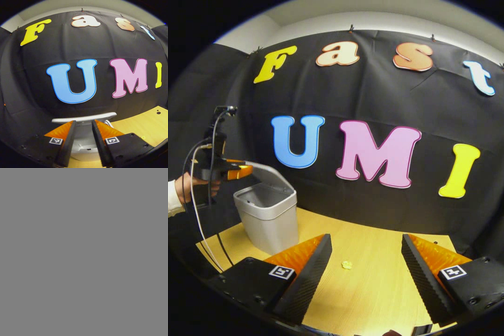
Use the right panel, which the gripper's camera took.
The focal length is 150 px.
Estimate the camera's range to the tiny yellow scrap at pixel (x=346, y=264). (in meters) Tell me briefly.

0.482 meters from the camera.

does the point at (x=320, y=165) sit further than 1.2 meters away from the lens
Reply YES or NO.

NO.

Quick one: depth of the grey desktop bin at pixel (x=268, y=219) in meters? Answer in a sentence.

The grey desktop bin at pixel (x=268, y=219) sits about 0.448 meters away.

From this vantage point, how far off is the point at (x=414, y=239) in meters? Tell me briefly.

Somewhere near 0.111 meters.

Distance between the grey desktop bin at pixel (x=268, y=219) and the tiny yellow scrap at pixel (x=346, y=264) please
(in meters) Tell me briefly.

0.358 meters or so.

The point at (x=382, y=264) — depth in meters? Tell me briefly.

Roughly 0.480 meters.

